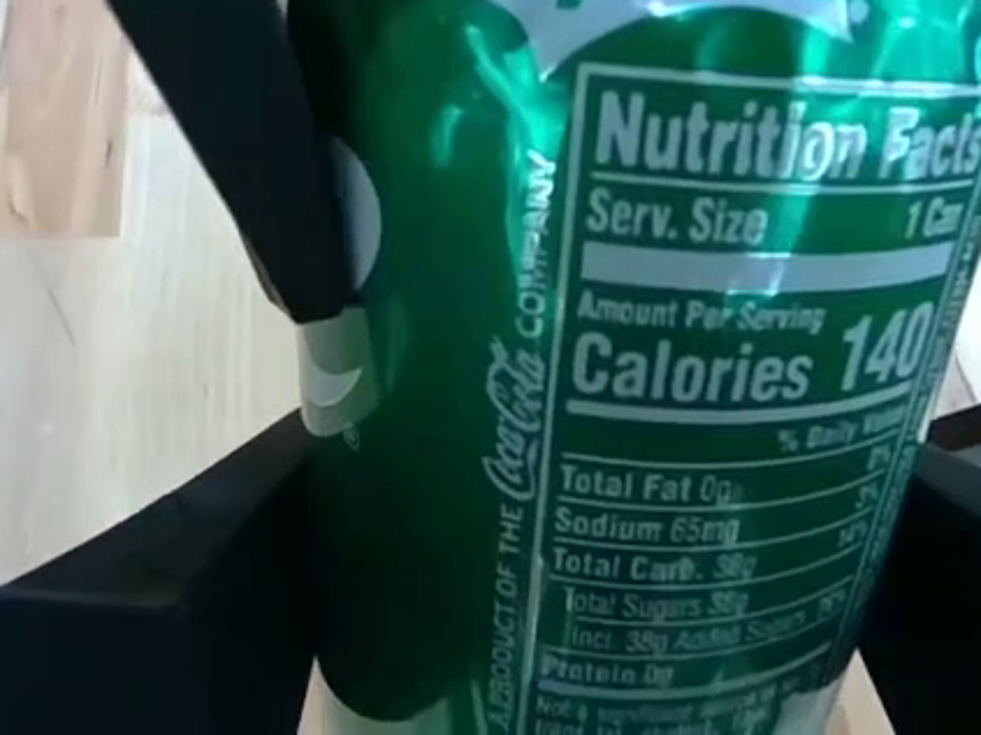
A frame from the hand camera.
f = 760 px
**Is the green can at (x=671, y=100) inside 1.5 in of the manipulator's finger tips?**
no

